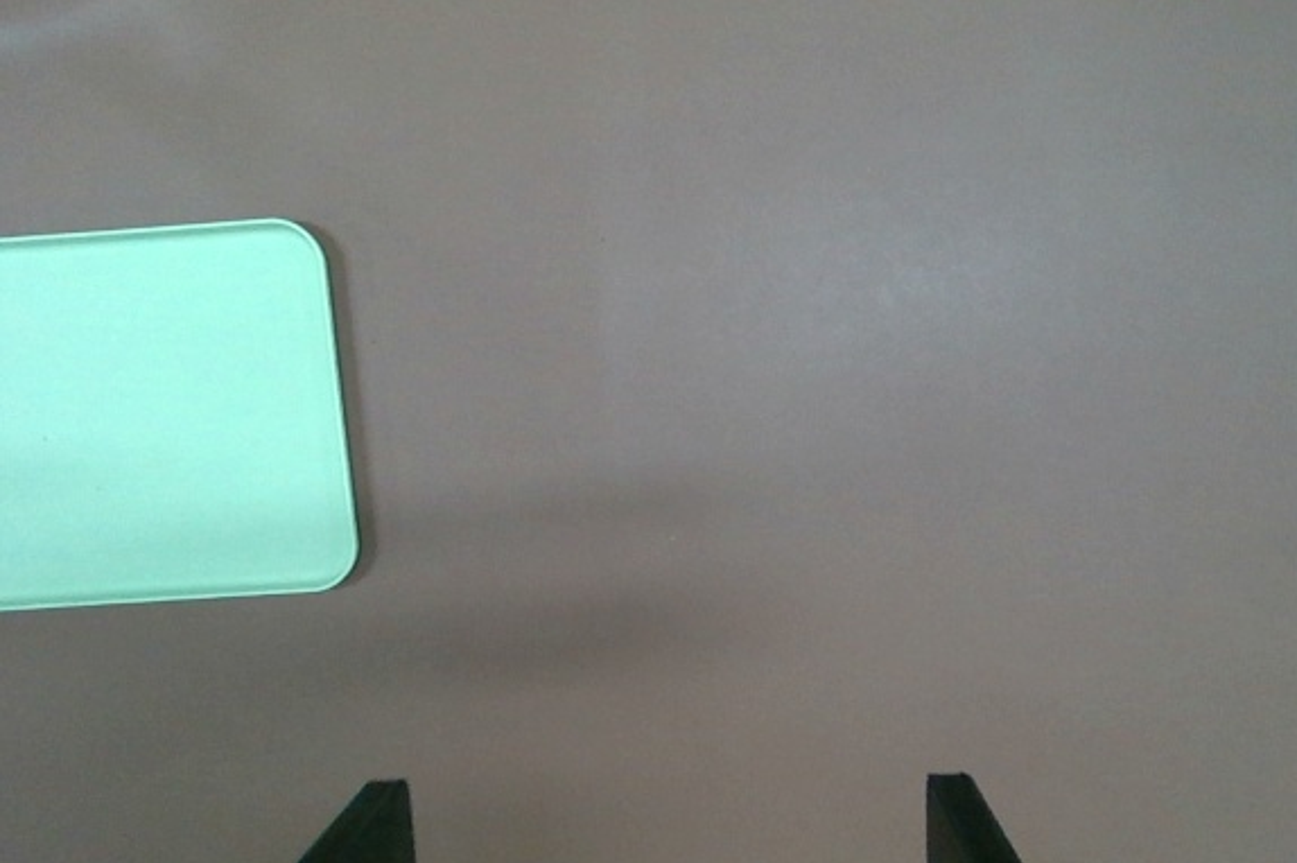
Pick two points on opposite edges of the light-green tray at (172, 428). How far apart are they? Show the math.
Physical span ~ 26.8 cm
Opposite edges: (157, 228), (180, 598)
Apparent span = sqrt((180 - 157)**2 + (598 - 228)**2) = 371 px
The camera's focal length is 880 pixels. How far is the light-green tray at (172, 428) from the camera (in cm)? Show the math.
Distance from the camera = focal length * physical span / apparent span = 880 * 26.8 / 371 = 63.6 cm
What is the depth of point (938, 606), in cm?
63.9
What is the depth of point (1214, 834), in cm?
65.6
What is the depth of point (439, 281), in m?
0.62
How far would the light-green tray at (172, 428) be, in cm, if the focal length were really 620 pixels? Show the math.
Distance from the camera = focal length * physical span / apparent span = 620 * 26.8 / 371 = 44.8 cm
